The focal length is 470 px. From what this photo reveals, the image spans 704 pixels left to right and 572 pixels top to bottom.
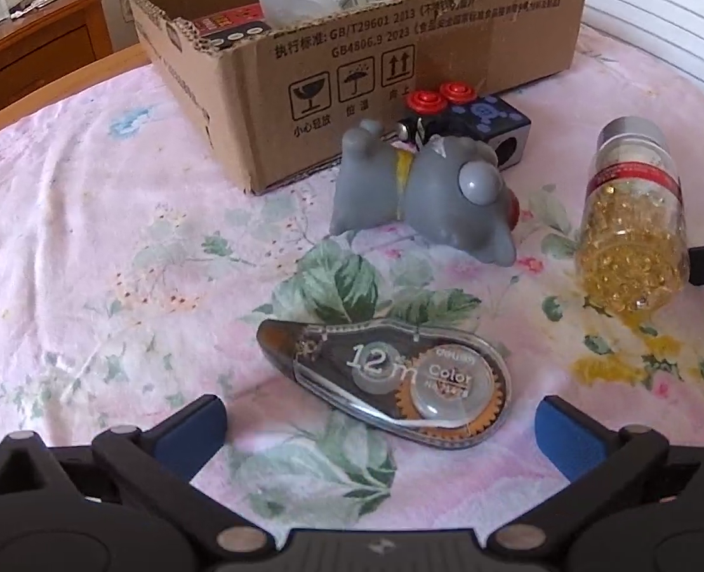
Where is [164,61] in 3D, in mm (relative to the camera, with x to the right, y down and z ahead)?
(-118, -137, 252)

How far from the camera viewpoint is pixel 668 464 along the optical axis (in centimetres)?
7.6

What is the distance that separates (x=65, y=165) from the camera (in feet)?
0.82

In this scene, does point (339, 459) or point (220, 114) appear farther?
point (220, 114)

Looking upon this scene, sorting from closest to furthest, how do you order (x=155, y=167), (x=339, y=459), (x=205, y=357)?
1. (x=339, y=459)
2. (x=205, y=357)
3. (x=155, y=167)

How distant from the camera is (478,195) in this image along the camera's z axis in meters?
0.16

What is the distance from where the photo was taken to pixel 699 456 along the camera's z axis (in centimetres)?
7.3

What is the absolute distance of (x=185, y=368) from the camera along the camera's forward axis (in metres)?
0.16

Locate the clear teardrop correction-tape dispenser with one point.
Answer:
[387, 379]

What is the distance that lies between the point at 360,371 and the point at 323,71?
0.13m

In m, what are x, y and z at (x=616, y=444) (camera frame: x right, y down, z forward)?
(0.058, 0.035, 0.089)

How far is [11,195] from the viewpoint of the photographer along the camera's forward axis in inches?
9.37

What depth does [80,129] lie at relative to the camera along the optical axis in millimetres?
275

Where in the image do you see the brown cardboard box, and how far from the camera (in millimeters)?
(324, 72), 189 millimeters

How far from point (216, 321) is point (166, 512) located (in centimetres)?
11.5

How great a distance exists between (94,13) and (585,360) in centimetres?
113.0

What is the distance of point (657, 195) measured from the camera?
15.0 centimetres

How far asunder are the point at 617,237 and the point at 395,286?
0.09m
